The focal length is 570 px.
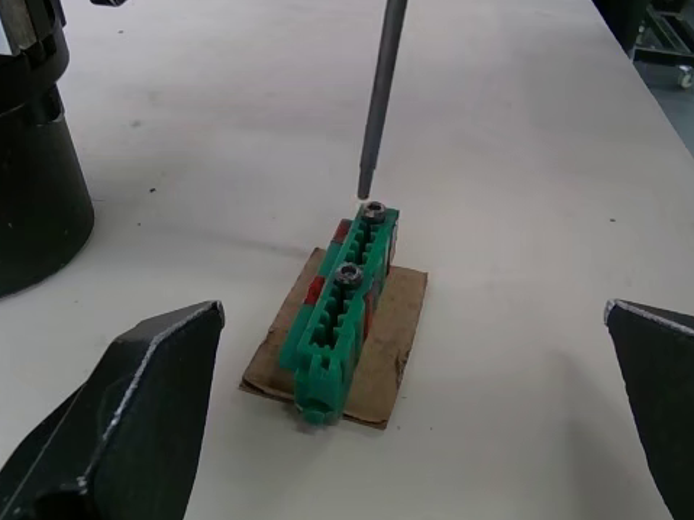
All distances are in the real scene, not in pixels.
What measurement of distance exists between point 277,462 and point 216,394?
0.018 meters

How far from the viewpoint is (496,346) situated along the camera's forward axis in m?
0.116

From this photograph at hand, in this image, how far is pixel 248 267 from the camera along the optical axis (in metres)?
0.133

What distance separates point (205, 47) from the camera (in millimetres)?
231

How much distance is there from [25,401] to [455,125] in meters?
0.144

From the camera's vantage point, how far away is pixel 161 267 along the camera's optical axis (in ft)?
0.434

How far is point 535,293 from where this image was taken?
5.05 inches

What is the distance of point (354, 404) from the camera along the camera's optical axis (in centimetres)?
10.4

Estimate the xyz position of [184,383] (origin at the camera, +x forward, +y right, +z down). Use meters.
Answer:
(0.089, -0.025, 0.019)

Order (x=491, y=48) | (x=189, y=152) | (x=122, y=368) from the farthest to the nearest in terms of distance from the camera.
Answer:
(x=491, y=48)
(x=189, y=152)
(x=122, y=368)

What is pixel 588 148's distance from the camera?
7.06 inches

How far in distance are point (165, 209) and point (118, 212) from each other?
0.039 feet

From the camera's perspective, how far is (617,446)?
98 millimetres

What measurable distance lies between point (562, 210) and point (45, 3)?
0.126 metres

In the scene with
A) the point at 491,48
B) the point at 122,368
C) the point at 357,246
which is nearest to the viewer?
the point at 122,368

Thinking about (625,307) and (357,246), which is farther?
(357,246)

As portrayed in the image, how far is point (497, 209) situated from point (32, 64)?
0.110 meters

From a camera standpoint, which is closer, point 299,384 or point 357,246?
point 299,384

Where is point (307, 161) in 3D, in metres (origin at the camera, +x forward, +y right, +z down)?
(0.168, -0.011, -0.029)

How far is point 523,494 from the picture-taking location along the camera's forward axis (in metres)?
0.091

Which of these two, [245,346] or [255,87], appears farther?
[255,87]

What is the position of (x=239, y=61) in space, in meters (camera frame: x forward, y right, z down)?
(0.221, -0.040, -0.075)
